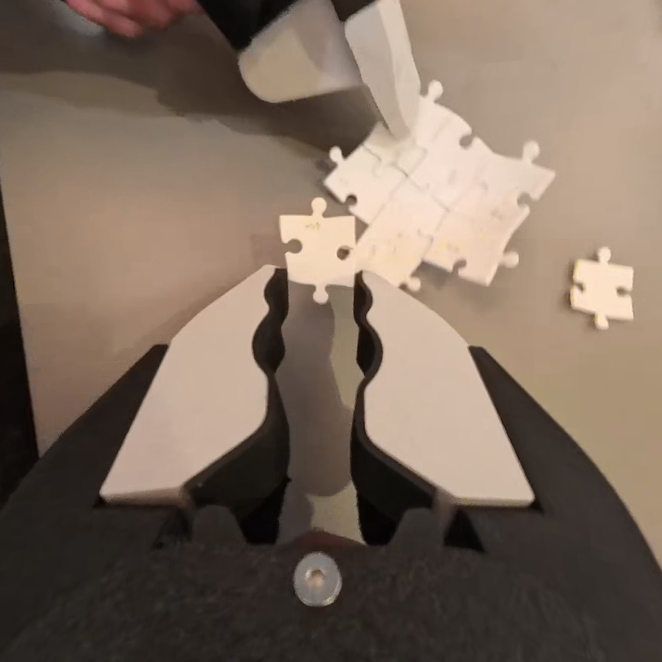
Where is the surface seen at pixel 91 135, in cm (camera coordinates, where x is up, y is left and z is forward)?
(8.7, 10.5, 16.4)

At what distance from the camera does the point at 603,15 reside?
0.218m

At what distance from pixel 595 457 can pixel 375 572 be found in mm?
167

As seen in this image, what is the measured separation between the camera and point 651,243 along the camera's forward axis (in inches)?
7.83

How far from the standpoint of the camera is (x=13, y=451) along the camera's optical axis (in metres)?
0.167

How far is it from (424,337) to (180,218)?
122 mm

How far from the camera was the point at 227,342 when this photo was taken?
9.3cm

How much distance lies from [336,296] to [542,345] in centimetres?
9.6

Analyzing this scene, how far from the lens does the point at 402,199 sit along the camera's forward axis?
0.567 ft

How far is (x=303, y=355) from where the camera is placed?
0.540 feet

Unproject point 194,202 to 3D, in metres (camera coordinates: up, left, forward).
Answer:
(0.057, 0.060, 0.167)

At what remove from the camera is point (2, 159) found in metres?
0.157

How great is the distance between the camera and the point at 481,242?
0.162 metres

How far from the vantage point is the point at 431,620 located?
0.049 meters

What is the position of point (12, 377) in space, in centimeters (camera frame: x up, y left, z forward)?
(-2.0, 14.1, 17.2)

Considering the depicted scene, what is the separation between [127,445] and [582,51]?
287 mm
